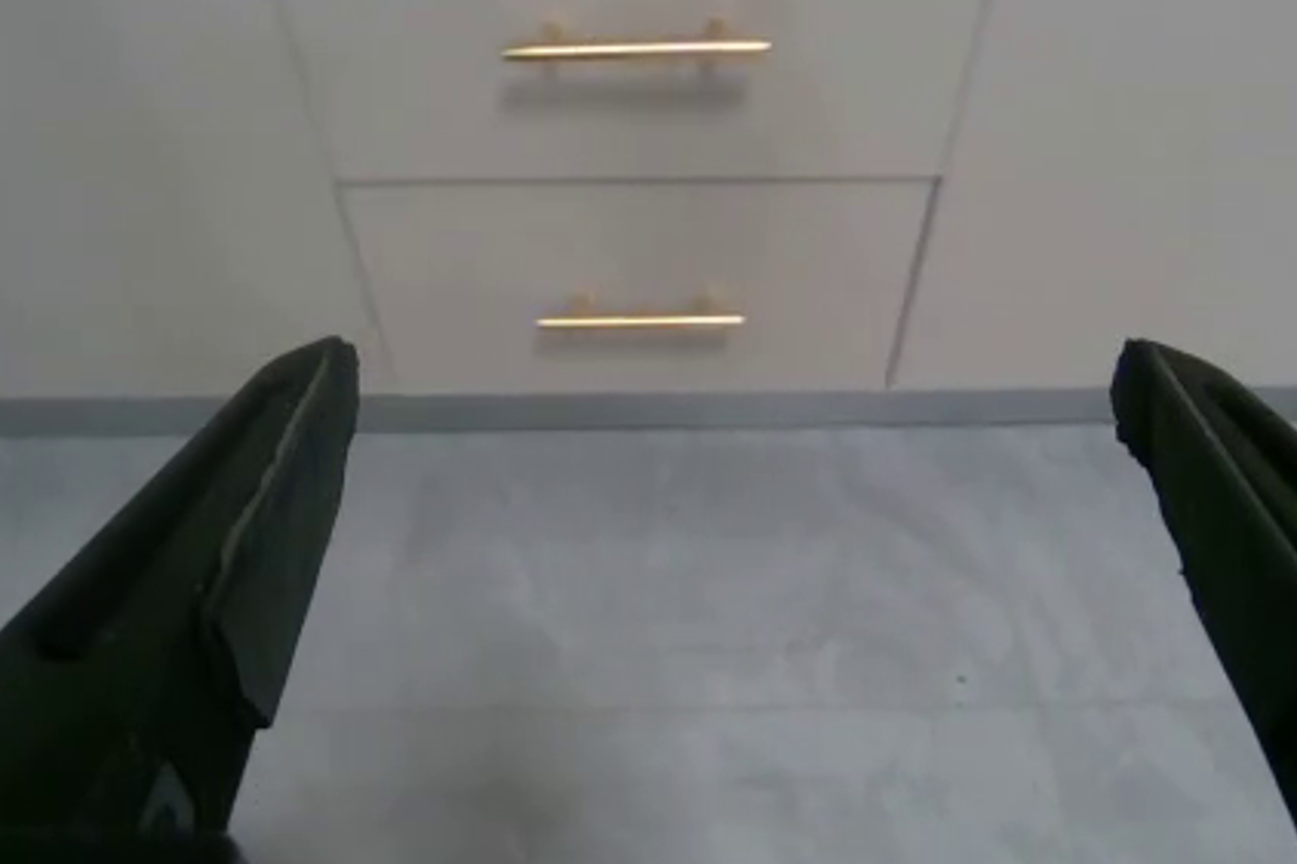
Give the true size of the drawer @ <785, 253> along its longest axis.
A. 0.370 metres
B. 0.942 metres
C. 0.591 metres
A. 0.370 metres

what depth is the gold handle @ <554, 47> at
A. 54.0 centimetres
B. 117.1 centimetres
A. 54.0 centimetres

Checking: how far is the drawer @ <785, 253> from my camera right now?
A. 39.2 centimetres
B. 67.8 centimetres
B. 67.8 centimetres

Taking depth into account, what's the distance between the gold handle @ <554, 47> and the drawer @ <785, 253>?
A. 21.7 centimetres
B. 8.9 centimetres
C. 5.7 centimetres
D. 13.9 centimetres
A. 21.7 centimetres

